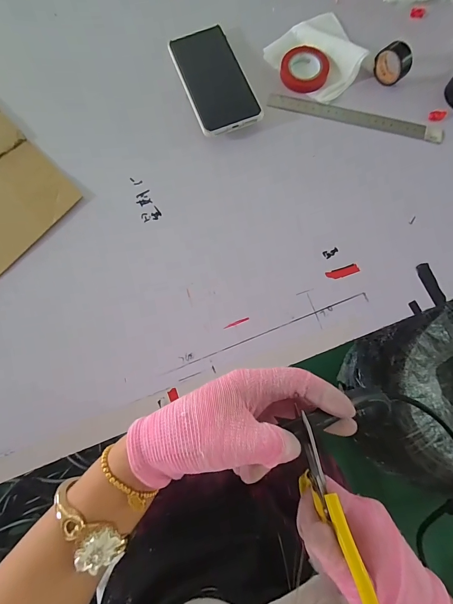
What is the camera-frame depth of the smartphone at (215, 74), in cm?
40.2
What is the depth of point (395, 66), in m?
0.38
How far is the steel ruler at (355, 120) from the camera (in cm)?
39.6
